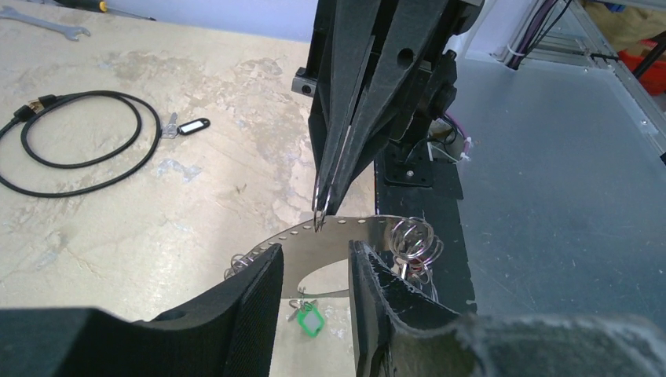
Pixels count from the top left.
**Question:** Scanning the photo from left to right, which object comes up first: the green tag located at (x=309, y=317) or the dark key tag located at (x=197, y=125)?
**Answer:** the dark key tag

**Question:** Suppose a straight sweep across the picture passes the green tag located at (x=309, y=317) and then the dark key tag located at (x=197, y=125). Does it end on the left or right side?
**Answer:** left

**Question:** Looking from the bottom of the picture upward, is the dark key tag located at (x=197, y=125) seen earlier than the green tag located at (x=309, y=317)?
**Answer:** no

